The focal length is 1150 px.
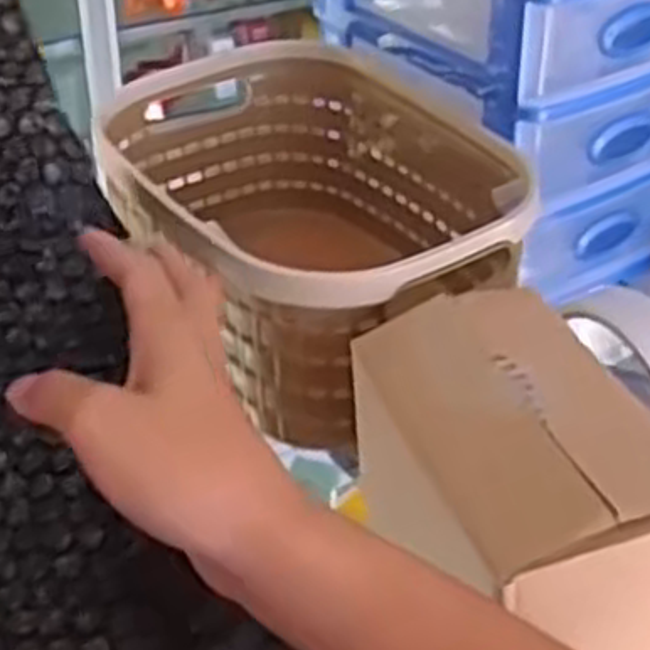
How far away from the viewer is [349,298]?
0.463 meters

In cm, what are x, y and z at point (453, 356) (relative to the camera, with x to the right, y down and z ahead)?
(4.8, 1.1, 42.7)

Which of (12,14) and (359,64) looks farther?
(359,64)

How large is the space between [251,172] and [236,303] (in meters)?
0.185

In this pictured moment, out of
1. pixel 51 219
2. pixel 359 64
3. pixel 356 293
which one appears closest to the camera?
pixel 356 293

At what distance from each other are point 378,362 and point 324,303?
41mm

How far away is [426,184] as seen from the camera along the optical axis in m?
0.594

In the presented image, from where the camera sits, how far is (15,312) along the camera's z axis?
0.512 metres

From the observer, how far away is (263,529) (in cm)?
33.4

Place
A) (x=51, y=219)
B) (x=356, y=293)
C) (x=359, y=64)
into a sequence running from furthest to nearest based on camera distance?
(x=359, y=64), (x=51, y=219), (x=356, y=293)

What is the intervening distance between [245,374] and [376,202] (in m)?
0.171

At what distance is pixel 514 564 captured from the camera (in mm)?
358

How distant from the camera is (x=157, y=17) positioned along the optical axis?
191.2 cm

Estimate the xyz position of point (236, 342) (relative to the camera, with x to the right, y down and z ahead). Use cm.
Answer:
(-3.8, 0.7, 49.4)

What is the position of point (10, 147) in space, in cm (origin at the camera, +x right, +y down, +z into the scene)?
(-13.9, -7.9, 50.6)

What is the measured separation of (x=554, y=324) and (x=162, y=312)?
0.155m

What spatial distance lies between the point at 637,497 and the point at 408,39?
1.030 ft

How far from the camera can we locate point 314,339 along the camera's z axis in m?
0.471

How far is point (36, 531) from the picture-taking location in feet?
1.519

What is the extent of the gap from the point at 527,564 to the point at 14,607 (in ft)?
0.652

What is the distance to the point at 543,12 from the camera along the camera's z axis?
49.6 cm

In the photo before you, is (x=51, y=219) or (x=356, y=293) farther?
(x=51, y=219)
